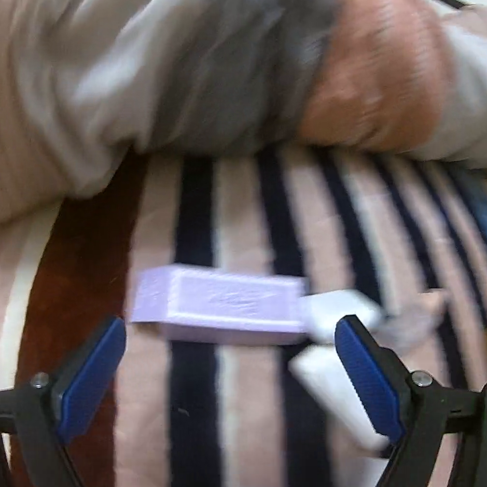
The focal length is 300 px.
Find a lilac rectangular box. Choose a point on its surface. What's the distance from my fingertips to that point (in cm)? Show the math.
Where the fingertips would meet: pixel (230, 313), depth ≈ 13.1 cm
Lilac rectangular box: pixel (193, 303), depth ≈ 17.1 cm
Ahead = object depth − fingertip depth = 17.1 − 13.1 = 4.0 cm
Right of the fingertips ≈ -2.2 cm
Down from the fingertips ≈ 0.5 cm
Straight-line distance = √(ahead² + right² + down²) = √(4.0² + (-2.2)² + 0.5²) = 4.6 cm
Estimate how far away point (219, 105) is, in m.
0.203
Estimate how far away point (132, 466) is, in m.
0.130
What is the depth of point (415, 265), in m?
0.237
